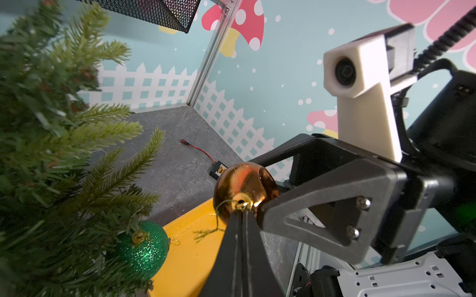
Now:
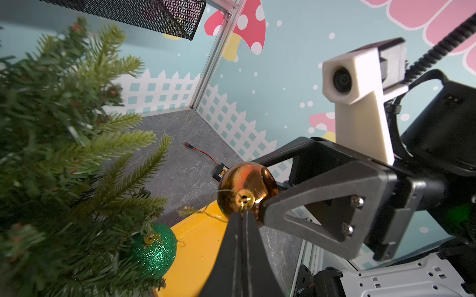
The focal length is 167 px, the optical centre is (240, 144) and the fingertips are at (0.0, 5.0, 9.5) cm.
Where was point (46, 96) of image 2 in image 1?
[7, 77]
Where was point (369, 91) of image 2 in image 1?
[375, 83]
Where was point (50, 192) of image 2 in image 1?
[26, 187]
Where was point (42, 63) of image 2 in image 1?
[6, 41]
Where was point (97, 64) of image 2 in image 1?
[76, 47]
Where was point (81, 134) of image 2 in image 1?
[55, 122]
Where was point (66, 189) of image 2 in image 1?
[44, 184]
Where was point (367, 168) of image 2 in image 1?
[374, 167]
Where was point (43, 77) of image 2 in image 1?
[8, 57]
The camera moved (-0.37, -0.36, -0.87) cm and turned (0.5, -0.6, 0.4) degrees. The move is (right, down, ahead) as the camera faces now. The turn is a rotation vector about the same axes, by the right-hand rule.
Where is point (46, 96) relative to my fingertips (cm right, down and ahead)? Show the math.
Same point in image 1: (7, 77)
Lens distortion: small
With the camera's turn undone = (7, 77) rotated by (-0.5, 0.6, -0.4) degrees = (12, 81)
Parallax in x = 12 − 46 = -34 px
Pixels from centre = 12 − 240 = -228 px
Depth = (focal length × move right − pixels from centre × move ahead) ÷ parallax = (167 × (-0.37) − (-228) × (-0.87)) ÷ (-34) = (-61.79 − 198.36) ÷ (-34) = -260.15 ÷ (-34) = 7.7 cm
Right of the camera = (x − centre x) × depth ÷ focal length = (46 − 240) × 7.7 ÷ 167 = -8.9 cm
Down from the camera = (y − centre y) × depth ÷ focal length = (96 − 144) × 7.7 ÷ 167 = -2.2 cm
From the fingertips = (right, down, depth) − fingertips = (-8.9, -2.2, 7.7) − (0.0, 5.0, 9.5) = (-8.9, -7.2, -1.8) cm
Would the fingertips close on that exact spot? no
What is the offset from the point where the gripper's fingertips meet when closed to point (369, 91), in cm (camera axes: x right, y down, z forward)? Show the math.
Same point in image 1: (375, 83)
Lens distortion: small
With the camera's turn undone = (375, 83) rotated by (-0.5, 0.6, -0.4) degrees = (377, 83)
Parallax in x = 377 − 369 = 8 px, too small to triangulate
Depth ≈ 12.1 cm
Right of the camera ≈ 9.4 cm
Down from the camera ≈ -3.6 cm
From the fingertips = (right, down, depth) − fingertips = (9.4, -3.6, 12.1) − (0.0, 5.0, 9.5) = (9.4, -8.6, 2.6) cm
Would the fingertips close on that exact spot? no
